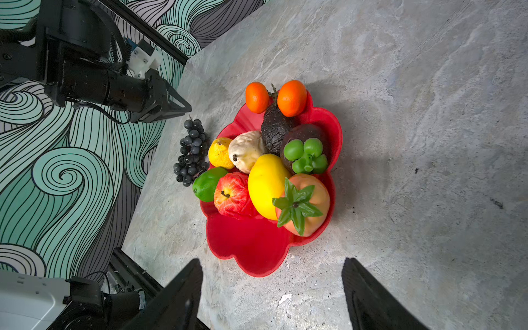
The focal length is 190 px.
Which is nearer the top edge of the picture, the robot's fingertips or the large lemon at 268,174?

the large lemon at 268,174

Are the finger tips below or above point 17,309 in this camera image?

above

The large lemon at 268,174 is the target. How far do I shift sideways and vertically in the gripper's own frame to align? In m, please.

left: 0.002 m; down: 0.032 m

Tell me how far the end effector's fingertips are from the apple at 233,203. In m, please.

0.175 m

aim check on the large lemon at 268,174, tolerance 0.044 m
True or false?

true

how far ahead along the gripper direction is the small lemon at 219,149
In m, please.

0.232 m

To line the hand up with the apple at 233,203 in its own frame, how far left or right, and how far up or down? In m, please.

left: 0.051 m; down: 0.077 m

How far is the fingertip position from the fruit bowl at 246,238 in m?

0.192 m

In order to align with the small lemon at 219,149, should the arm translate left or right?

left

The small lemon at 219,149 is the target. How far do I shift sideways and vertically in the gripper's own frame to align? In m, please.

left: 0.088 m; down: 0.035 m

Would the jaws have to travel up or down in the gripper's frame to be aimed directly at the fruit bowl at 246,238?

down

